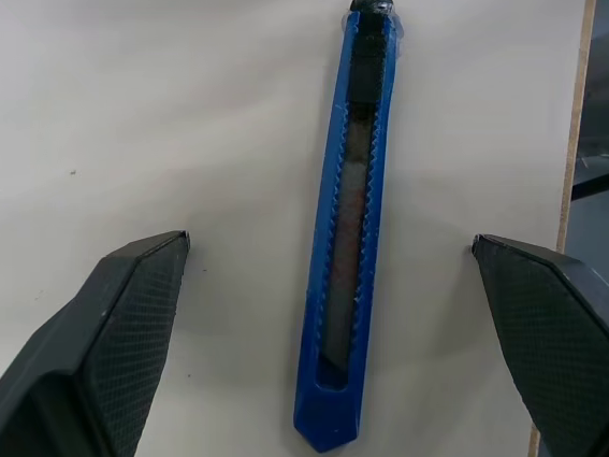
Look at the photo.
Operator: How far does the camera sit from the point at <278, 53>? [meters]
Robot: The camera is 0.118 meters from the point at <278, 53>.
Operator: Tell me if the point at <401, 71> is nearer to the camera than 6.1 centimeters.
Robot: no
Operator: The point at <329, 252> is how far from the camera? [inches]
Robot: About 3.8 inches.
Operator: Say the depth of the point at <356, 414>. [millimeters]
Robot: 88 millimeters from the camera.
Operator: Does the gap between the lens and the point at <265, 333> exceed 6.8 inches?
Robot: no
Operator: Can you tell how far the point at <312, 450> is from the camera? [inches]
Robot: It's about 3.6 inches away.
